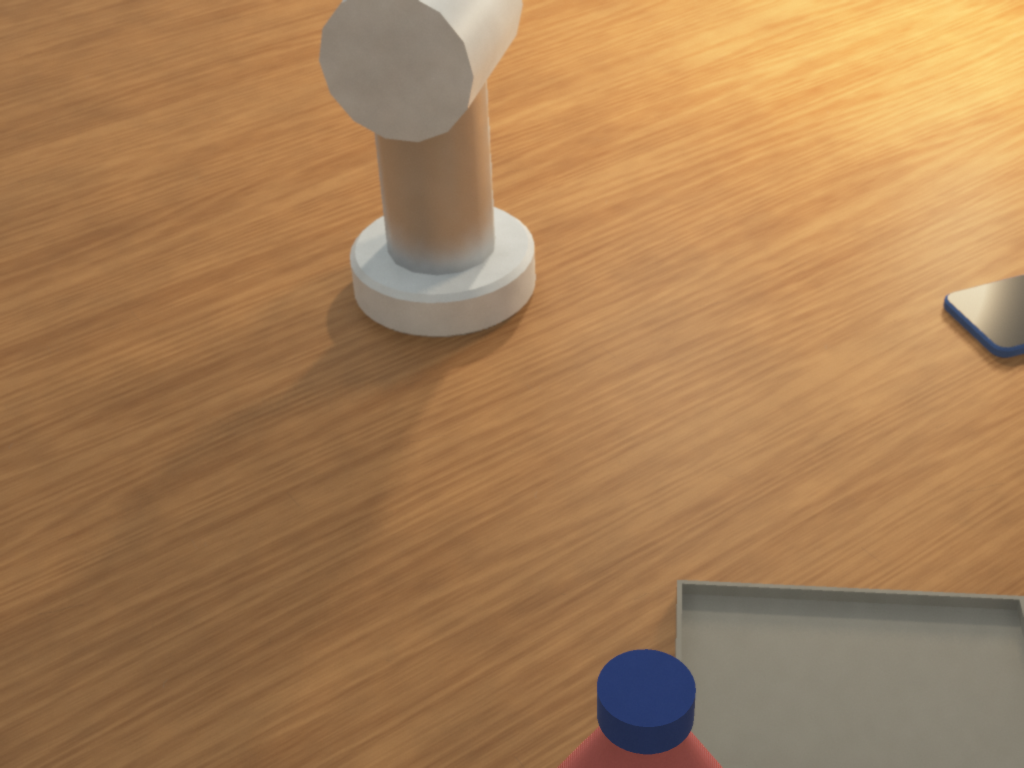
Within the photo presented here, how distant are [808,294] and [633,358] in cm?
14.1

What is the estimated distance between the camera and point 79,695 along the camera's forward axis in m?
0.72

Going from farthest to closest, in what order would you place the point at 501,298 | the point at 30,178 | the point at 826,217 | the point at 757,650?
the point at 30,178, the point at 826,217, the point at 501,298, the point at 757,650

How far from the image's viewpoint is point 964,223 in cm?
103.1

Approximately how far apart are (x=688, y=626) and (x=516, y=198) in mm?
451

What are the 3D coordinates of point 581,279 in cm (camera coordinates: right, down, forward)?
(4.9, -7.4, 99.4)

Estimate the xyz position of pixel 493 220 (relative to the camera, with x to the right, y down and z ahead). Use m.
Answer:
(-0.013, -0.111, 0.958)

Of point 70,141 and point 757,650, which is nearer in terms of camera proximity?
point 757,650

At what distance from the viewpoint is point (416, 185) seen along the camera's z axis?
2.958ft

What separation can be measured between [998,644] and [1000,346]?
251mm

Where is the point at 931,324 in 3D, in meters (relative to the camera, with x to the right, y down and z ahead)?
(0.279, -0.040, 0.936)

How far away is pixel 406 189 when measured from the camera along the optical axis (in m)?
0.91

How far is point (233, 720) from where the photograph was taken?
700 mm

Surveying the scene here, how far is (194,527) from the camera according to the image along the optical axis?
0.81 meters

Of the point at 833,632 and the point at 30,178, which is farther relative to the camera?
the point at 30,178

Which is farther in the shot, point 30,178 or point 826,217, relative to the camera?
point 30,178

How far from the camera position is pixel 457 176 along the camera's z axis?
900 millimetres

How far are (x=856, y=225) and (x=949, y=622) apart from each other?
0.39m

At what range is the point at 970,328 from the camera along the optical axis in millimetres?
922

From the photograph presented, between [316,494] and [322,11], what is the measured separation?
0.70 meters

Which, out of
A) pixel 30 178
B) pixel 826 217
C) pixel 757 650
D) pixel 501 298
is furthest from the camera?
pixel 30 178

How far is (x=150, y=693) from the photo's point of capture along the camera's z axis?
71.6 centimetres

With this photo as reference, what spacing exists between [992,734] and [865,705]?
60 mm
